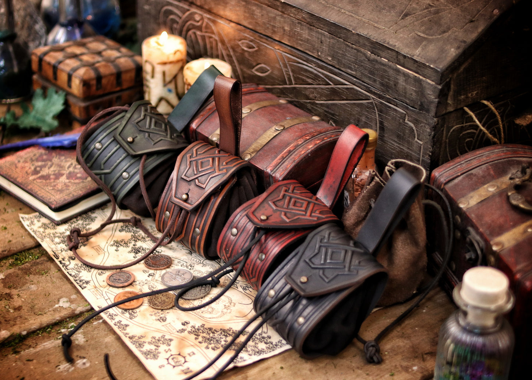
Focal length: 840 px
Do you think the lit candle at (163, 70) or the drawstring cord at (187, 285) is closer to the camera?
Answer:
The drawstring cord.
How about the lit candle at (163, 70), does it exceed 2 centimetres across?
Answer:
Yes.
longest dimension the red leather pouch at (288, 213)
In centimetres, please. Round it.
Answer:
18 centimetres.
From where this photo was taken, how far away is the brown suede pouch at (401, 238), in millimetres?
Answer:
835 millimetres.
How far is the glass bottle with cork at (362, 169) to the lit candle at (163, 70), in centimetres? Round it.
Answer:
33 centimetres.
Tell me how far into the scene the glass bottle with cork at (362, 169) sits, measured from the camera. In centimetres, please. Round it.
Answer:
91 centimetres.
